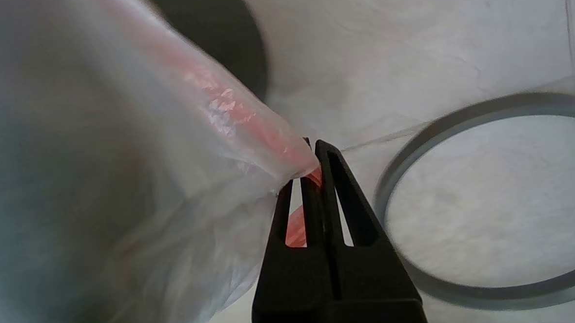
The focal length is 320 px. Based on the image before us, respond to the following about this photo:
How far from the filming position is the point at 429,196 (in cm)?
33.0

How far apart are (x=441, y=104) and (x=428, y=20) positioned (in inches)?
2.93

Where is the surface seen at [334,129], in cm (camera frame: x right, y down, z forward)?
(4.6, -3.2, 31.5)

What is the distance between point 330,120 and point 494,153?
0.157 m

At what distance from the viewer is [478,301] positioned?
0.372 metres

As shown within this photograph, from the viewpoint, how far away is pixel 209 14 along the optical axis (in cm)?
28.4

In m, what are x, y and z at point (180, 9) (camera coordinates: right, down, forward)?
(-0.099, -0.141, 0.287)

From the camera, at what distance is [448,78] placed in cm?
27.0

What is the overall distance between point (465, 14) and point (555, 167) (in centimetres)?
17.0

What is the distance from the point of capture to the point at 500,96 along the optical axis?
26.8 cm

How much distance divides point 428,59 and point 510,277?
0.279 meters

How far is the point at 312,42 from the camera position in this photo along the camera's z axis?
0.911ft

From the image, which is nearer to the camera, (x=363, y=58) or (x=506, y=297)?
(x=363, y=58)

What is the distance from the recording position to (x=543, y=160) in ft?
0.945

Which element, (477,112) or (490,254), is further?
(490,254)

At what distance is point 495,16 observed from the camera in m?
0.240

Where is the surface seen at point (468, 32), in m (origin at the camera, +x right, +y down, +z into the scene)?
(0.144, -0.103, 0.249)

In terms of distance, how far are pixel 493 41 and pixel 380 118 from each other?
10.8 cm

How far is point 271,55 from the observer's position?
0.954 ft

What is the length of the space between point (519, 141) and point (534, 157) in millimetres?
23
